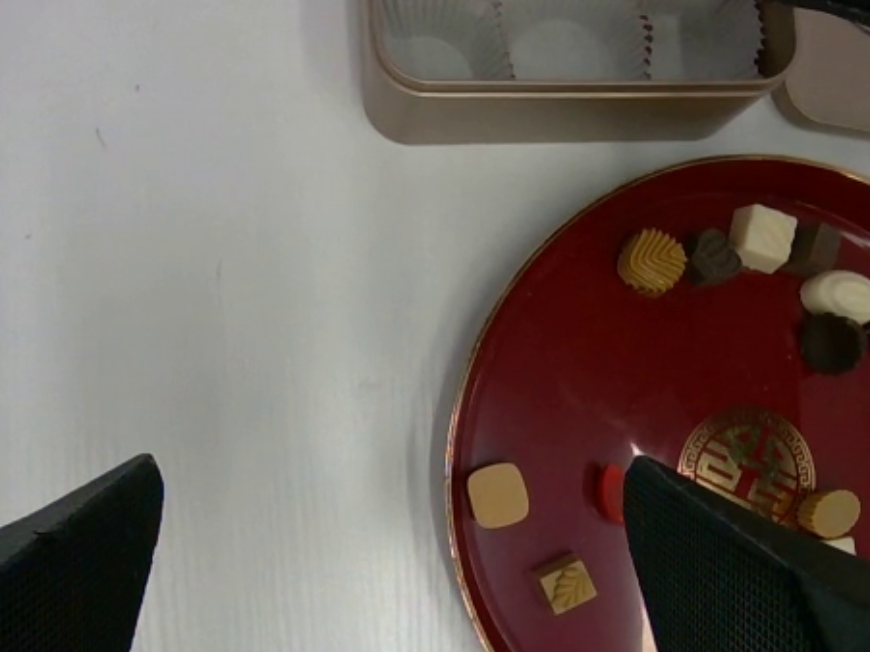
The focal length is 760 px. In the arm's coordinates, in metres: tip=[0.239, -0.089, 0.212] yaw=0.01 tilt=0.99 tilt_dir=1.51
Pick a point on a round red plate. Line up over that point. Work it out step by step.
Round red plate: pixel (593, 375)
Where the gripper would land: (351, 475)
Gap right in the picture ≈ 0.112 m
Gap up in the picture ≈ 0.046 m
Picture right, in the arm's axes = (cos(yaw), sin(yaw)) = (cos(0.01), sin(0.01)) = (1.000, 0.010)
Picture up, in the arm's axes = (-sin(yaw), cos(yaw)) = (-0.010, 1.000)
Move = gap right × picture right + gap up × picture up = 0.112 × (1.000, 0.010) + 0.046 × (-0.010, 1.000) = (0.112, 0.047) m
New position = tip + move = (0.239, -0.089) + (0.112, 0.047) = (0.351, -0.042) m
Distance to move = √(0.112² + 0.047²) = 0.121 m
Lined up before moving (within 0.02 m)? 0.121 ≥ 0.02, so no
